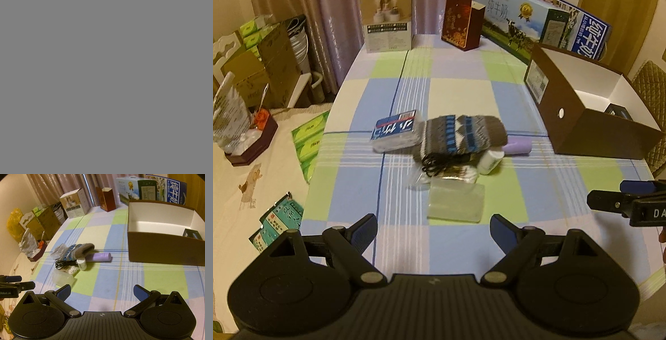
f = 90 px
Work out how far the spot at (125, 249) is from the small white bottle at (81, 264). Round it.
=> It comes to 6 inches.
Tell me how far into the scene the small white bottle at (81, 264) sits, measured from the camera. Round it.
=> 12 inches.
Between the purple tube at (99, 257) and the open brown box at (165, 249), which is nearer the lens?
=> I'd say the open brown box.
